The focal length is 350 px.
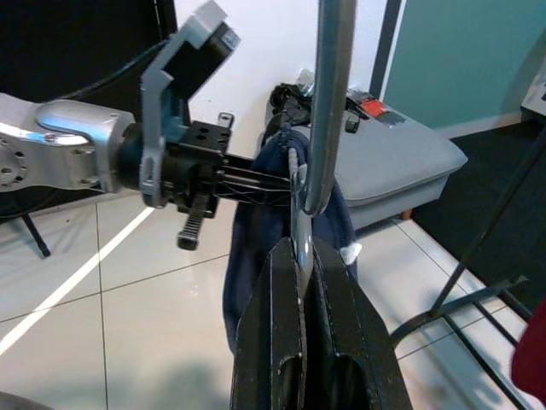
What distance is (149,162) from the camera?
0.23 meters

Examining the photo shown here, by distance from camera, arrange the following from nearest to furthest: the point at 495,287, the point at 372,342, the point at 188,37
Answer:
the point at 372,342, the point at 188,37, the point at 495,287

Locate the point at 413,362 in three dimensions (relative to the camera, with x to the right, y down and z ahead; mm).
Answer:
(374, 442, 930)

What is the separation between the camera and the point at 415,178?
1.00m

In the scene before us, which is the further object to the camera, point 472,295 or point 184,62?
point 472,295

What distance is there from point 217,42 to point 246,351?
6.82 inches

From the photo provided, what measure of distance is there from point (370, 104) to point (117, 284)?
1013 millimetres

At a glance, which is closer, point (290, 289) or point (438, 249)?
point (290, 289)

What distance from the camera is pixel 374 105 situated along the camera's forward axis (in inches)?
47.59

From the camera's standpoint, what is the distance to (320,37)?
0.06 metres

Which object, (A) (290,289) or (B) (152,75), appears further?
(B) (152,75)

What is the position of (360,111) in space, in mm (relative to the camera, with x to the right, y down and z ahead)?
(295, -298, 1189)

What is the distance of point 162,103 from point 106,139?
0.172ft

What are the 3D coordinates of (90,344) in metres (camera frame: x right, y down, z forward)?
(-0.497, 0.394, 0.930)

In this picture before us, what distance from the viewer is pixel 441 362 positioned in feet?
3.05

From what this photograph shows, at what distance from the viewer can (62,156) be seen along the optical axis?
230mm

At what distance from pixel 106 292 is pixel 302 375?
1108mm

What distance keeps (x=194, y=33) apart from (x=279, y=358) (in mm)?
176

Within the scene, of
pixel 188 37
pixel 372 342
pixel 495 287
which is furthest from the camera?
pixel 495 287

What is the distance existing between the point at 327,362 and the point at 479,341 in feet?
3.66

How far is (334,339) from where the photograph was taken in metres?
0.07

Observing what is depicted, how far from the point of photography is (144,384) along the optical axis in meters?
0.87

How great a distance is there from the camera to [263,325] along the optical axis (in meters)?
0.07
